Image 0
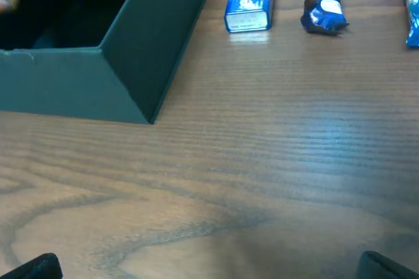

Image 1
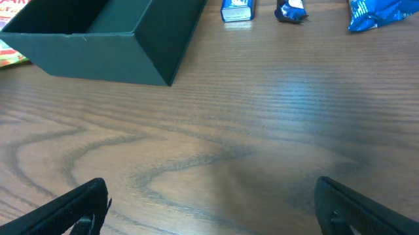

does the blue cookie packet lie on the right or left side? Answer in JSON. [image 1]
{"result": "right"}
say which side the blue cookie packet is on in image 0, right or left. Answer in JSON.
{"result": "right"}
